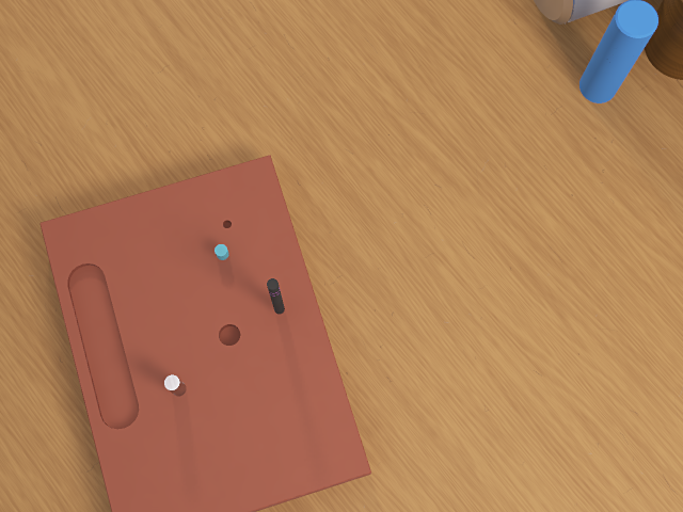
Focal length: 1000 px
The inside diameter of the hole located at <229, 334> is 1.2 cm.
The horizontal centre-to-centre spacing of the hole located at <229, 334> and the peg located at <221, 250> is 4.7 cm.
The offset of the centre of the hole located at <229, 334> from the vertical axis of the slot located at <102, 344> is 7.1 cm.
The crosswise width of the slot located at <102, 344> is 2.2 cm.
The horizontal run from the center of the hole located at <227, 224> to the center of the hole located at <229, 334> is 6.5 cm.
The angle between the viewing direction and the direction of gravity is 15°.
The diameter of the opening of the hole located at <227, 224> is 0.5 cm.
